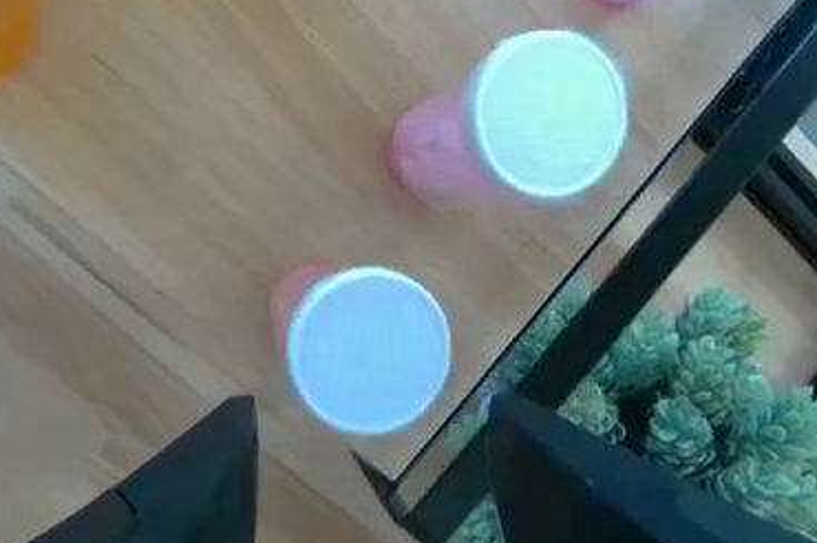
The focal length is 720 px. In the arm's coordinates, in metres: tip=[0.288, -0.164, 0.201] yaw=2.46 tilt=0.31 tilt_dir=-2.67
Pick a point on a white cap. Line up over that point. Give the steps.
White cap: at (369, 332)
Where the gripper would land: (380, 414)
Gap right in the picture ≈ -0.001 m
Gap up in the picture ≈ 0.013 m
Picture right, in the arm's axes = (cos(yaw), sin(yaw)) = (cos(2.46), sin(2.46)) = (-0.777, 0.630)
Picture up, in the arm's axes = (-sin(yaw), cos(yaw)) = (-0.630, -0.777)
Move = gap right * picture right + gap up * picture up = -0.001 * (-0.777, 0.630) + 0.013 * (-0.630, -0.777) = (-0.007, -0.011) m
Goal = tip + move = (0.288, -0.164) + (-0.007, -0.011) = (0.281, -0.175) m
Distance to move = sqrt((-0.007)^2 + (-0.011)^2) = 0.013 m
Lined up before moving (within 0.02 m)? 0.013 < 0.02, so yes
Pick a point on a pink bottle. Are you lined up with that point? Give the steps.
Pink bottle: at (515, 135)
Where the gripper would land: (380, 414)
Gap right in the picture ≈ 0.022 m
Gap up in the picture ≈ 0.045 m
Picture right, in the arm's axes = (cos(yaw), sin(yaw)) = (cos(2.46), sin(2.46)) = (-0.777, 0.630)
Picture up, in the arm's axes = (-sin(yaw), cos(yaw)) = (-0.630, -0.777)
Move = gap right * picture right + gap up * picture up = 0.022 * (-0.777, 0.630) + 0.045 * (-0.630, -0.777) = (-0.045, -0.021) m
Goal = tip + move = (0.288, -0.164) + (-0.045, -0.021) = (0.243, -0.185) m
Distance to move = sqrt((-0.045)^2 + (-0.021)^2) = 0.050 m
Lined up (within 0.02 m)? 0.050 >= 0.02, so no
